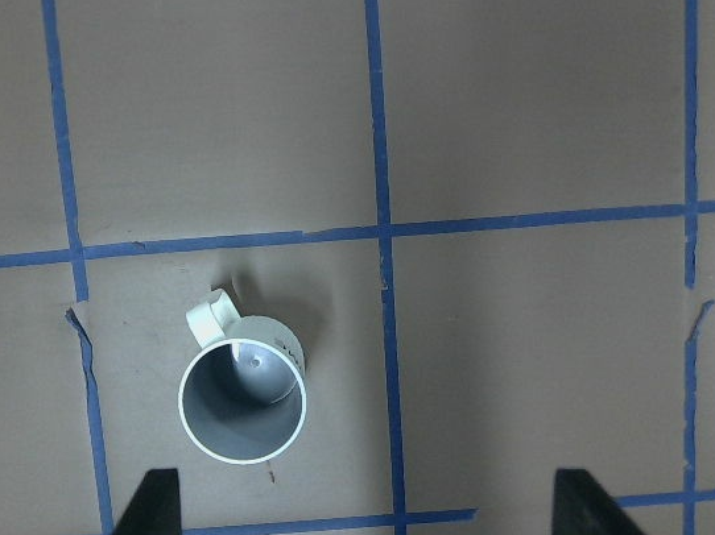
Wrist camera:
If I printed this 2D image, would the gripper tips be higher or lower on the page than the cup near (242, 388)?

lower

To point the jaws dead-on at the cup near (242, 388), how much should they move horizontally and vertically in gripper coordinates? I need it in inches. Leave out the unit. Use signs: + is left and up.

[+2.8, -2.9]

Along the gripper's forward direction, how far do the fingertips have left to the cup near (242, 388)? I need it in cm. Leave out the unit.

31.8

